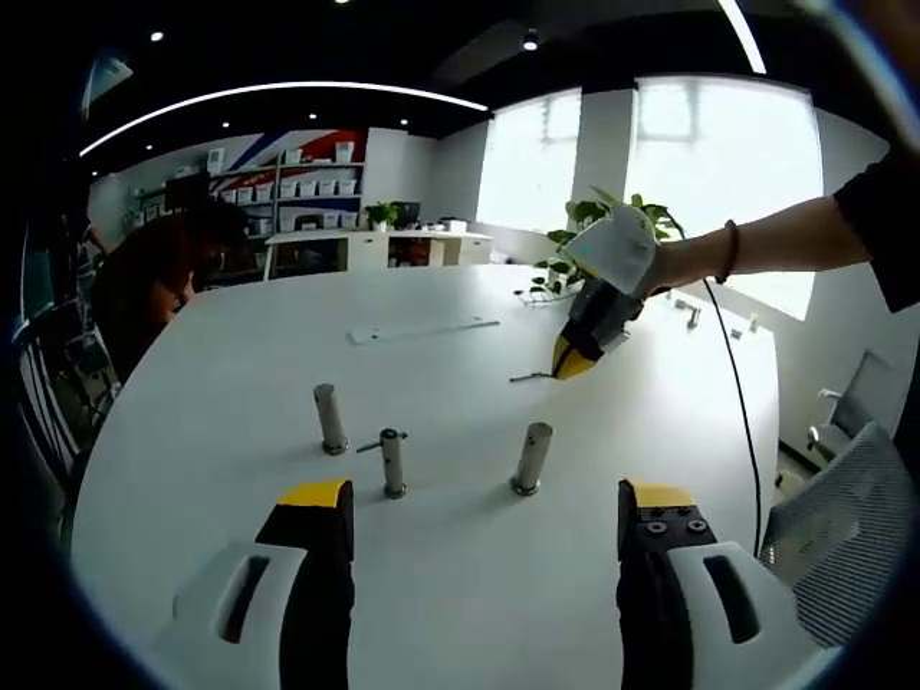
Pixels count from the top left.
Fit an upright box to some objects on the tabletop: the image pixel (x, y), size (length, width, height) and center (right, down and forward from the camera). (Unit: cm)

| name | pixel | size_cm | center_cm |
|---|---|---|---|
| metal cylinder | [390, 440] | [1.5, 0.9, 6.2] | [-5.0, 9.1, 20.6] |
| metal cylinder | [525, 480] | [2.0, 1.3, 6.4] | [5.5, 9.3, 22.1] |

